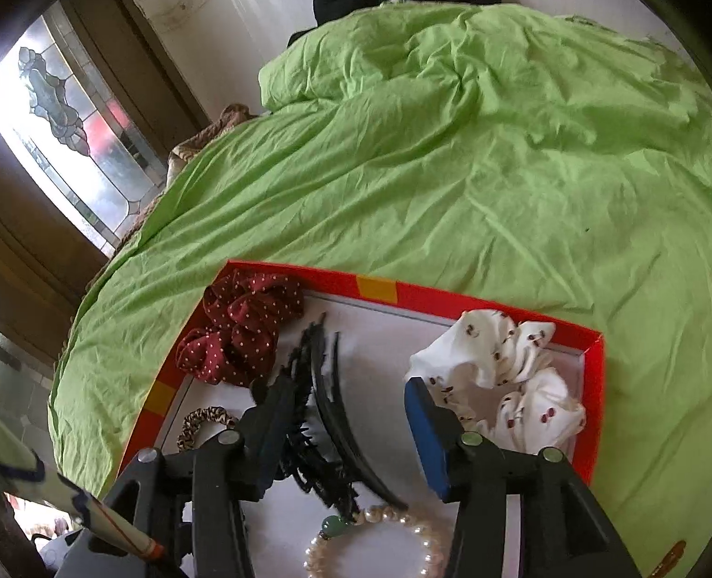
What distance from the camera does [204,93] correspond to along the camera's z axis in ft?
2.408

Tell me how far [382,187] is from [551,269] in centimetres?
16.3

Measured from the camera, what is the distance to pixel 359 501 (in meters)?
0.115

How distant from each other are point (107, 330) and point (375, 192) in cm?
34.0

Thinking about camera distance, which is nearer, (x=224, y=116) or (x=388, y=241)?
(x=388, y=241)

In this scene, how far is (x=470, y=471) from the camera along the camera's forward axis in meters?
0.061

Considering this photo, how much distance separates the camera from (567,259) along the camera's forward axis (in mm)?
163

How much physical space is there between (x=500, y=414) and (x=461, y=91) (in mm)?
337

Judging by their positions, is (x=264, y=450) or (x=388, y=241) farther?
(x=388, y=241)

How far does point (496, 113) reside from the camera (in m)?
0.252

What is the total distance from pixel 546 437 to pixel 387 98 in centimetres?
34.3

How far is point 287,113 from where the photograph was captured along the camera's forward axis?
1.215 feet

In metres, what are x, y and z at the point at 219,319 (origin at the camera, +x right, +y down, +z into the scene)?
(-0.091, 0.020, 0.175)

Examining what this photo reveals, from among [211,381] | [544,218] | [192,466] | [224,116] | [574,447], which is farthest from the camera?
[224,116]

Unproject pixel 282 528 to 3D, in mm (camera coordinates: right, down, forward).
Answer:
(-40, 132, 112)

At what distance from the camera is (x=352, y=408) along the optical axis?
0.148 metres

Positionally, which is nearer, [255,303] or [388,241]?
[255,303]

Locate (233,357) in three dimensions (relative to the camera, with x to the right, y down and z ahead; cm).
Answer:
(-7.5, 4.1, 15.9)

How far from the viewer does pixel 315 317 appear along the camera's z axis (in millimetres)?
190

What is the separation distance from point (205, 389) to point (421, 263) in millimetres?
180

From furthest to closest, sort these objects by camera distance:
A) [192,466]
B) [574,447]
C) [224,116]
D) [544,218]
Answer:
[224,116] > [544,218] > [574,447] > [192,466]

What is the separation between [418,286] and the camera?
153mm

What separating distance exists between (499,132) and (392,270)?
22.7 cm
